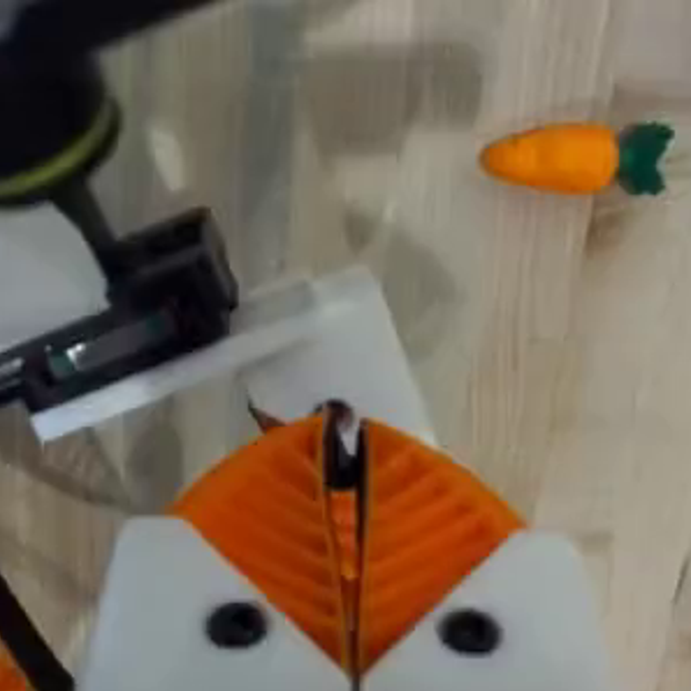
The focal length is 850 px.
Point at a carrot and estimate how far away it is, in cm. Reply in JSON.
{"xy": [557, 158], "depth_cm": 35.1}
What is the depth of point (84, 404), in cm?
19.0
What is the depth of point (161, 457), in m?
0.41
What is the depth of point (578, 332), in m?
0.41
